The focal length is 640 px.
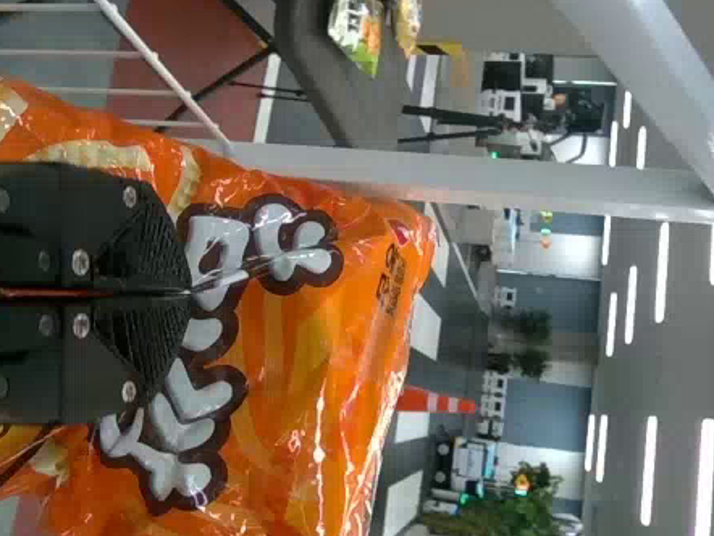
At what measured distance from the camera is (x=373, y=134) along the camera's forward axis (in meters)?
1.429

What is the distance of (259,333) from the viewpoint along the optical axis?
0.174m

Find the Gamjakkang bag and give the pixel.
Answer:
[293, 439]

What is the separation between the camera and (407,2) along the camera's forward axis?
4.832 feet

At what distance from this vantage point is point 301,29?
1045 mm

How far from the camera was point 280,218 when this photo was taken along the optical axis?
18.0 centimetres

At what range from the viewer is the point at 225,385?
17.0 centimetres

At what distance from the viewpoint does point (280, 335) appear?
0.568ft

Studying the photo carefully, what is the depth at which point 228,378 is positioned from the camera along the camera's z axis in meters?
0.171
